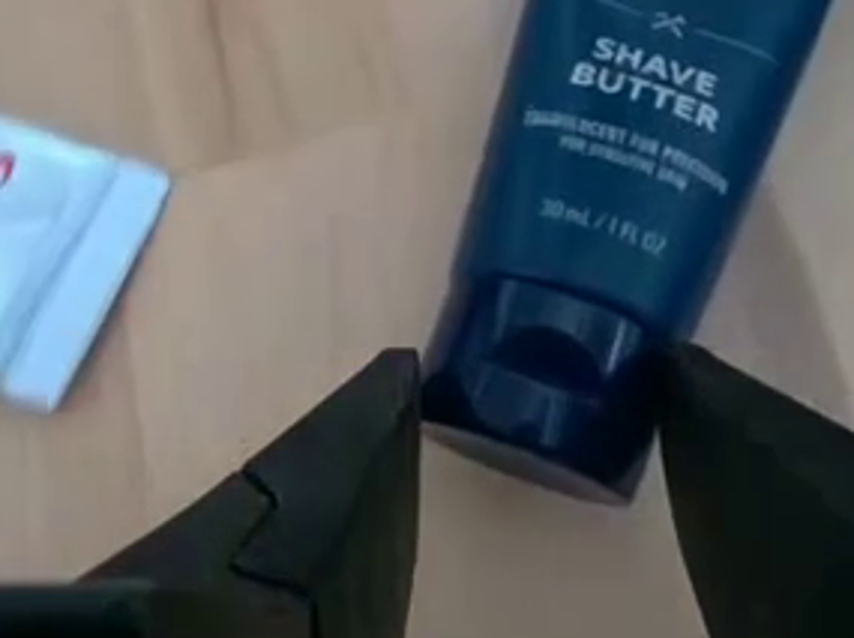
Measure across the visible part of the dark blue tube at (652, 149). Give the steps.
Physical size ≈ 3.2 cm
Opposite edges: (502, 100), (752, 182)
Size in pixels = √((752 - 502)² + (182 - 100)²) = 263 px
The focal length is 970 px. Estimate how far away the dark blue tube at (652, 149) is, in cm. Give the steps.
Distance from the camera = focal length × physical size / size in pixels = 970 × 3.2 / 263 = 11.8 cm
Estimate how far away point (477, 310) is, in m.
0.109
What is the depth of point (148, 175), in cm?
14.1
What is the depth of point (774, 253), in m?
0.134
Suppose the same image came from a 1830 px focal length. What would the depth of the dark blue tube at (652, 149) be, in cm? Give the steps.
Distance from the camera = focal length × physical size / size in pixels = 1830 × 3.2 / 263 = 22.3 cm
